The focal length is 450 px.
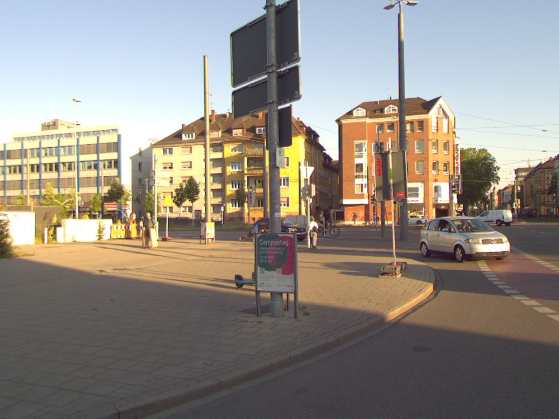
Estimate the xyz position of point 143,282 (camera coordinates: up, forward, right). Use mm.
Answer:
(-1701, 10778, -3294)

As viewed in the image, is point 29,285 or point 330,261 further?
point 330,261

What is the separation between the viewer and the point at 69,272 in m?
13.0

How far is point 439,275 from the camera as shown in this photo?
1187cm

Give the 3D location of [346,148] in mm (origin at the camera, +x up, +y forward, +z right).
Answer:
(9583, 74043, 11019)

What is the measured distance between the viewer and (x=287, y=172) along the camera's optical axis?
76496 millimetres

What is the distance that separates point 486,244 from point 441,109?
207ft

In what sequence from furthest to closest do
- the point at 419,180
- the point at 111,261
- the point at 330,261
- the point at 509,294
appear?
the point at 419,180, the point at 111,261, the point at 330,261, the point at 509,294

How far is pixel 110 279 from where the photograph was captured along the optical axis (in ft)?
37.5

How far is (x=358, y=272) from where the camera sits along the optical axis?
38.6ft

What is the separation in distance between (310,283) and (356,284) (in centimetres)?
100

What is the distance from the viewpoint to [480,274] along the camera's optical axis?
11897mm

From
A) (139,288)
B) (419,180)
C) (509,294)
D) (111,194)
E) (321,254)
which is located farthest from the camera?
(419,180)

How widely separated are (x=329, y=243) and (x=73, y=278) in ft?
51.0

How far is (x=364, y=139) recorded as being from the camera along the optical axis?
241ft

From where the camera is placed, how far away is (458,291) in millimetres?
9314

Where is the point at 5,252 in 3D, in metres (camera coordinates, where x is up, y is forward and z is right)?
(-1.71, 18.02, -11.20)

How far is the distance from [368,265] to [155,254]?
9.58 m

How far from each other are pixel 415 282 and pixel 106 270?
9.08m

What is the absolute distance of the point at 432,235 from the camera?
1726 cm

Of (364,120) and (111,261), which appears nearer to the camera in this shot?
(111,261)

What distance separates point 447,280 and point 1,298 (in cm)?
992
